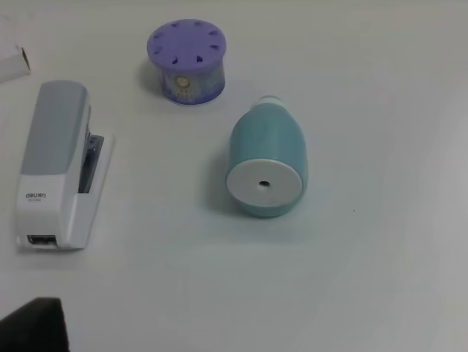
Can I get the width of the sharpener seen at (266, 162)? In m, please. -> 0.062 metres
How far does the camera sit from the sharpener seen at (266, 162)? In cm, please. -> 38.9 centimetres
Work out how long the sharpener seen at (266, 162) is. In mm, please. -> 101 millimetres
